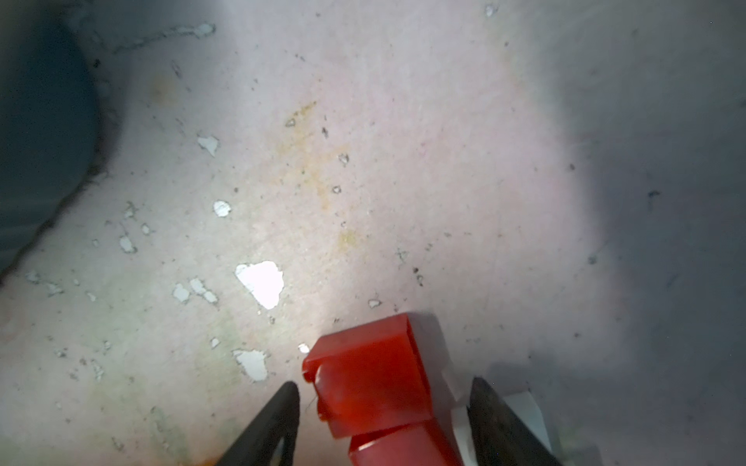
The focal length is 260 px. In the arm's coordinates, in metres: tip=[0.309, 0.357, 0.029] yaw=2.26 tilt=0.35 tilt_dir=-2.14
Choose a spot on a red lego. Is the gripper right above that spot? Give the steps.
Red lego: pixel (369, 379)
Where the gripper would land: (375, 392)
Error right in the picture ≈ -0.002 m
Error up in the picture ≈ 0.007 m
Picture right, in the arm's axes = (cos(yaw), sin(yaw)) = (cos(2.26), sin(2.26)) = (-0.636, 0.772)
Picture up, in the arm's axes = (-sin(yaw), cos(yaw)) = (-0.772, -0.636)
Move = error right · picture right + error up · picture up = -0.002 · (-0.636, 0.772) + 0.007 · (-0.772, -0.636) = (-0.004, -0.006) m
Target = tip + move = (0.309, 0.357) + (-0.004, -0.006) = (0.305, 0.351) m
Distance to move = √((-0.004)² + (-0.006)²) = 0.007 m
Lined up (within 0.02 m)? 0.007 < 0.02, so yes
